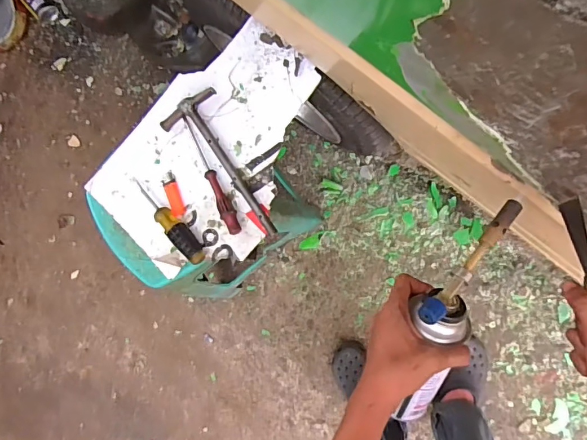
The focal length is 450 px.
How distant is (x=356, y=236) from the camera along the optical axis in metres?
1.147

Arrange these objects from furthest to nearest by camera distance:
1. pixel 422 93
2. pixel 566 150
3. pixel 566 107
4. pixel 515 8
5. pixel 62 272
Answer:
pixel 62 272
pixel 422 93
pixel 566 150
pixel 566 107
pixel 515 8

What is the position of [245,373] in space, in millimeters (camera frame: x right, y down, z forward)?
(-128, 407, 1189)

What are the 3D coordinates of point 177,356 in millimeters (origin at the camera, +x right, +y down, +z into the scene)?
(-320, 377, 1224)

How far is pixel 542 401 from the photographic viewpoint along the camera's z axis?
1.066 m

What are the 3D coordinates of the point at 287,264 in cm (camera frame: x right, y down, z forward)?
(-1.6, 11.6, 117.4)

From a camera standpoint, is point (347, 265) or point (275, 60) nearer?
point (275, 60)

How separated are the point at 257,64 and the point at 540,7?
504 mm

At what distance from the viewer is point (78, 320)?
1.257 metres

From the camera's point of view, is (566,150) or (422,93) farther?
(422,93)

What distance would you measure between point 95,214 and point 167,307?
1.746ft

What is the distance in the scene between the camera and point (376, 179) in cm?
113.7

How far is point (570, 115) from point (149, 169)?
0.603m

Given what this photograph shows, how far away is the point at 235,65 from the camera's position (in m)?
0.698

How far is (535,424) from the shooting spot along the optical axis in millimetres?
1065

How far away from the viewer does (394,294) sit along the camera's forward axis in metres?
0.464

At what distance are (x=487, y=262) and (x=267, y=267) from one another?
53.9cm

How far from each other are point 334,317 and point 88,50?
1.006 meters

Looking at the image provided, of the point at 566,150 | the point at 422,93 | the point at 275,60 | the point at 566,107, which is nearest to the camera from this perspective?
the point at 566,107

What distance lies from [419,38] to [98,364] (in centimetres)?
123.6

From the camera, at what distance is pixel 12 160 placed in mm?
1302

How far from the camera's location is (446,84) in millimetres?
388
